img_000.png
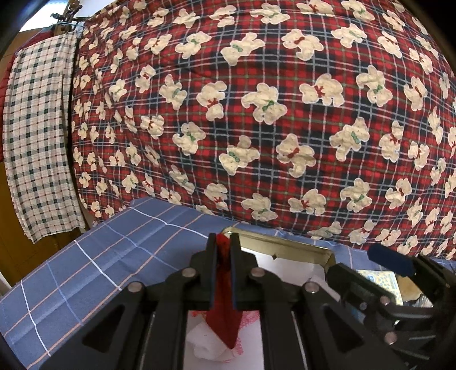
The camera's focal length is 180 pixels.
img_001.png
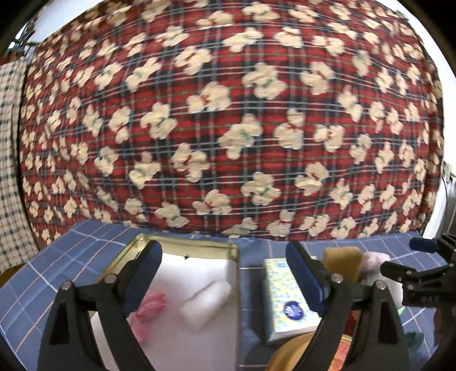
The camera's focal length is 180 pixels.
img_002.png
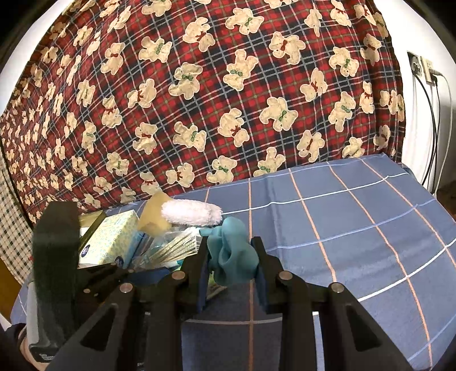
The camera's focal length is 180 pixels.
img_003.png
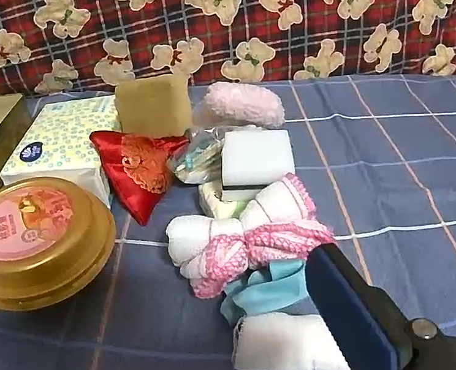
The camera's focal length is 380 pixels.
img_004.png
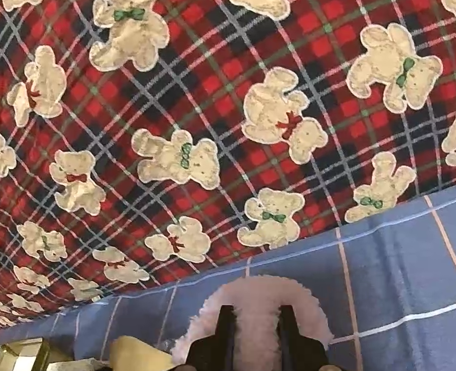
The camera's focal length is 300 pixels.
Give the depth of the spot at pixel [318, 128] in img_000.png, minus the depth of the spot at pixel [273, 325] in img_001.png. 9.3 centimeters
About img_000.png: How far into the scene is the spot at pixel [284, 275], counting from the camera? 25.0 centimeters
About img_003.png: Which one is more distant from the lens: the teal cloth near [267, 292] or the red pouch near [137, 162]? The red pouch
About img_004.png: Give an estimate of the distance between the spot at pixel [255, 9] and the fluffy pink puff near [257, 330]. 19.3 centimeters
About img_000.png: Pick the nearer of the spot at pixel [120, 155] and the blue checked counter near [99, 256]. The blue checked counter near [99, 256]
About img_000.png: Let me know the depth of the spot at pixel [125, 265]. 25.1 centimeters
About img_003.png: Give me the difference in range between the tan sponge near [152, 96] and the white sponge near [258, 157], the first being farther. 5.7 centimeters
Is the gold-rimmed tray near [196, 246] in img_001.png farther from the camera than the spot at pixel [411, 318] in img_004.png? Yes
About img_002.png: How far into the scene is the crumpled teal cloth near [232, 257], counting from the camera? 9.4 centimeters
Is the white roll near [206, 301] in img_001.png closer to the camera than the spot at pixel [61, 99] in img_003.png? Yes
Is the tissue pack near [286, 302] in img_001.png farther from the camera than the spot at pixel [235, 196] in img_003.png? No
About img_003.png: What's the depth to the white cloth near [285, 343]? 19.3 centimeters
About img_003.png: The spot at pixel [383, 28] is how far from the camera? 47.6 centimeters
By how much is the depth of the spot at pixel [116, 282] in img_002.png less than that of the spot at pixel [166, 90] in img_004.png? 8.1 centimeters
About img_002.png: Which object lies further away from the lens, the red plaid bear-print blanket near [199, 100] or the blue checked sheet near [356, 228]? The red plaid bear-print blanket
